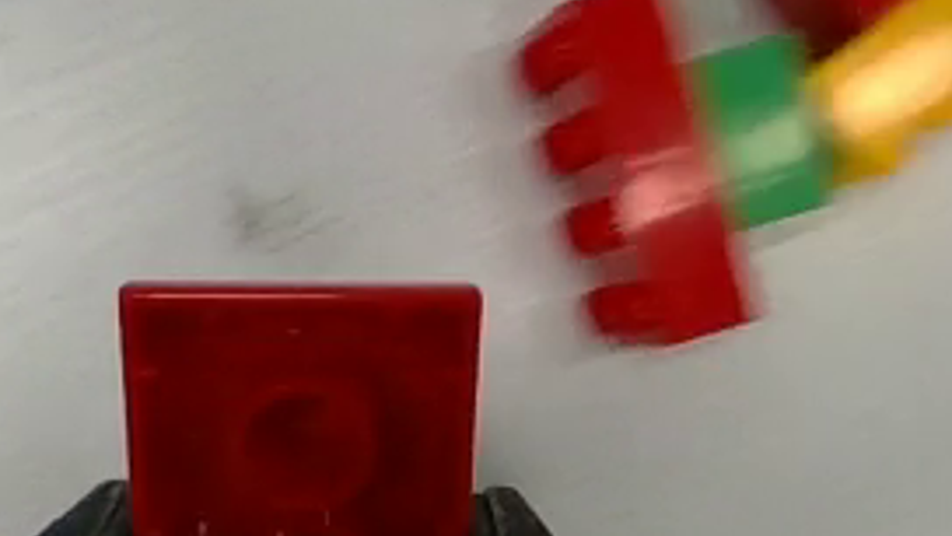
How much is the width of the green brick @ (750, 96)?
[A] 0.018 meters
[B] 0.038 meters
A
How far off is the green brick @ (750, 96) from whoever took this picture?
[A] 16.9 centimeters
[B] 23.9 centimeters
B
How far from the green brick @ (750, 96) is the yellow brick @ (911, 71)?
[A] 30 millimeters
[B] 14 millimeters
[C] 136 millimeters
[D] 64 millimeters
A
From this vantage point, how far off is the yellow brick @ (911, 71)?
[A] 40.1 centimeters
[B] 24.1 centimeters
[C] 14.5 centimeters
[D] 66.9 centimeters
B
